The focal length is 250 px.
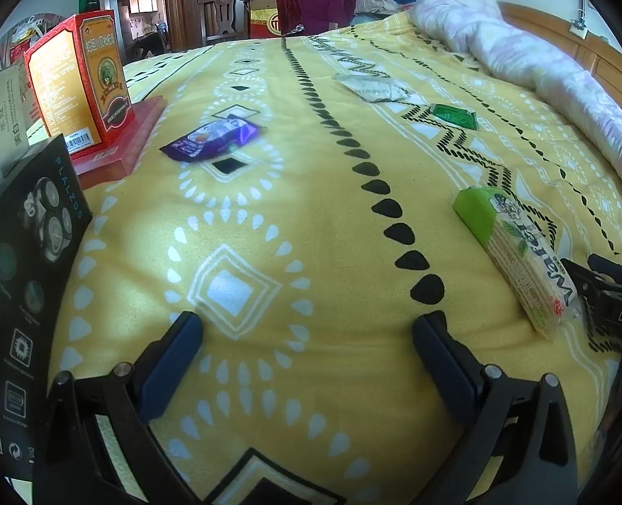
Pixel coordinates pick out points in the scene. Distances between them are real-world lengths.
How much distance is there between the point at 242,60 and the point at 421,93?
36.5cm

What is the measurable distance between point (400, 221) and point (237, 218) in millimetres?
92

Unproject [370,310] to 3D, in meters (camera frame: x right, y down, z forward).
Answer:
(0.025, 0.024, 0.102)

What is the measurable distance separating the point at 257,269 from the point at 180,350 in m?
0.05

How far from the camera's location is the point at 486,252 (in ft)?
0.41

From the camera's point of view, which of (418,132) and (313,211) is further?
(418,132)

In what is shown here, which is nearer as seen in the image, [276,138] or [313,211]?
[313,211]

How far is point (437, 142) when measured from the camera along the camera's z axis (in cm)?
20.8

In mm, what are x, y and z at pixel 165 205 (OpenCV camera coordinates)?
(-90, -29, 135)

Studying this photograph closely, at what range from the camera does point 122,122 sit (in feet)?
0.57

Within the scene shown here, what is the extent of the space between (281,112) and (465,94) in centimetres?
38.1

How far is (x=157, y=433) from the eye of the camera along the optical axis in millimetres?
62

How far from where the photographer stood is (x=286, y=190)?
14.7 centimetres

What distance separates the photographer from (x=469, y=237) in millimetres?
132

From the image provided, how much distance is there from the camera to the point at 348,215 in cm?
13.7

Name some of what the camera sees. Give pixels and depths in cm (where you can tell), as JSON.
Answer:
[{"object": "purple snack packet", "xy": [212, 138], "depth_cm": 17.9}, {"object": "upright red-and-orange carton", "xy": [79, 79]}, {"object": "black shaver box", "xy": [26, 283]}, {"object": "flat red box", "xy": [120, 145], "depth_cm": 16.1}]

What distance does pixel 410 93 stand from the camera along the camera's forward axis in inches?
12.10

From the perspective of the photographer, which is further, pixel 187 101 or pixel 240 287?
pixel 187 101
